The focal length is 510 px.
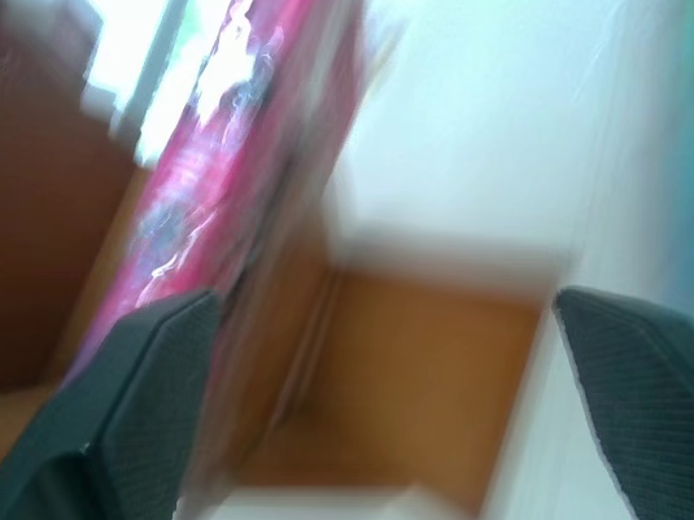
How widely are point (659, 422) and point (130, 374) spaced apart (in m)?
0.072

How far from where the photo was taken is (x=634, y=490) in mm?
77

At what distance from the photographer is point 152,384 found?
0.222 feet

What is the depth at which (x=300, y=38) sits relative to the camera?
0.437 ft

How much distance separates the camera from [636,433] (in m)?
0.077

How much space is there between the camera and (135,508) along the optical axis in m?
0.063

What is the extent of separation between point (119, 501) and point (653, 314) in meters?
0.079

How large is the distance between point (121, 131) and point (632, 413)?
0.283 meters

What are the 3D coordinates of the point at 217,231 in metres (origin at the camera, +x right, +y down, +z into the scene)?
(-0.031, -0.007, 0.124)

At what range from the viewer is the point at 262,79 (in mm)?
128

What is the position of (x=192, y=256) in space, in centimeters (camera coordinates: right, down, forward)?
(-3.7, -0.1, 12.2)

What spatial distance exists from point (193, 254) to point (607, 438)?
0.307 feet

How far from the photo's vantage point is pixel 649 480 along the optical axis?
7.4 centimetres

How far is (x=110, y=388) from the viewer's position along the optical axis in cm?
6.2

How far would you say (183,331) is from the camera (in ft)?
0.265

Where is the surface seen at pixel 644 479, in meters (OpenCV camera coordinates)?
(0.044, 0.033, 0.075)

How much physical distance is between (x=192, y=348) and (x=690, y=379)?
7.3 centimetres
